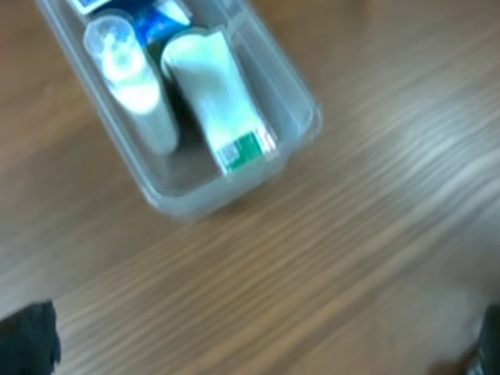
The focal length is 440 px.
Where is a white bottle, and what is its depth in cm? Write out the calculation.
Location: (133, 81)
Edges: (114, 96), (155, 74)
Size in the image = sqrt((155 - 114)^2 + (96 - 74)^2) = 47 px
Real size ≈ 3.1 cm
Distance = focal length * real size / size in the image = 440 * 3.1 / 47 = 29.0 cm
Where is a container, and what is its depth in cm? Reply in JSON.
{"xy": [172, 171], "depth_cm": 38.0}
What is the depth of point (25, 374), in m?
0.08
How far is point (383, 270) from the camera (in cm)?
37.2
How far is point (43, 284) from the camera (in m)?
0.34
